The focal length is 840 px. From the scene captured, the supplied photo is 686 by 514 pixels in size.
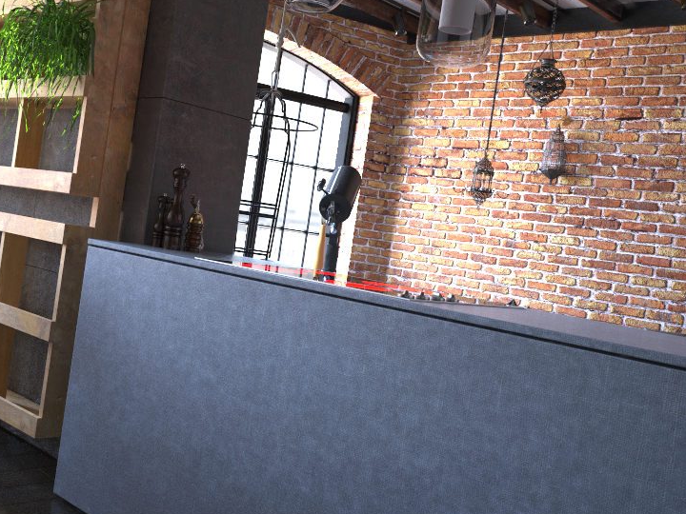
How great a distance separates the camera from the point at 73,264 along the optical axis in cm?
280

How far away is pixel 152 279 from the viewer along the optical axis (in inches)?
95.2

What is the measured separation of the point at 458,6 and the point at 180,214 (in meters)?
1.10

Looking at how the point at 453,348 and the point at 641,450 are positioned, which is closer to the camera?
the point at 641,450

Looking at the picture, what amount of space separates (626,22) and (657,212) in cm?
126

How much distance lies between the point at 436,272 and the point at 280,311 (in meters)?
4.43

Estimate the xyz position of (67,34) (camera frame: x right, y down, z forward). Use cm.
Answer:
(-93, -75, 278)

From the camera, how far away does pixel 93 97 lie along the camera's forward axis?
9.13 feet

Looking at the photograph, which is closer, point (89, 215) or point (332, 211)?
point (89, 215)

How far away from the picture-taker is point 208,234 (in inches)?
119

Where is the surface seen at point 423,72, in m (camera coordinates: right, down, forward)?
(0.63, -1.44, 6.64)

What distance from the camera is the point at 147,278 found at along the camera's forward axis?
244 cm

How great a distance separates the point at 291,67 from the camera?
144ft

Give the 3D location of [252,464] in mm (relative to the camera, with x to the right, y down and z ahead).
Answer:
(-223, 511, 2083)

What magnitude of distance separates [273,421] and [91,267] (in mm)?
934

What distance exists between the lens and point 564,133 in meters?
5.82

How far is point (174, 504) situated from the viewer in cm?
227

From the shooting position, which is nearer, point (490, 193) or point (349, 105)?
point (490, 193)

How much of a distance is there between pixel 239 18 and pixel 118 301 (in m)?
1.14

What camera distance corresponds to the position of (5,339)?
3121 mm

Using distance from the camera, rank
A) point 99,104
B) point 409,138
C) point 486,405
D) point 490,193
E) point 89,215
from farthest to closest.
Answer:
1. point 409,138
2. point 490,193
3. point 89,215
4. point 99,104
5. point 486,405

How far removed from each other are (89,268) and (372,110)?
4322mm

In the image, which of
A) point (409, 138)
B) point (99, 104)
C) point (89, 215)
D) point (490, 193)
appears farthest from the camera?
point (409, 138)
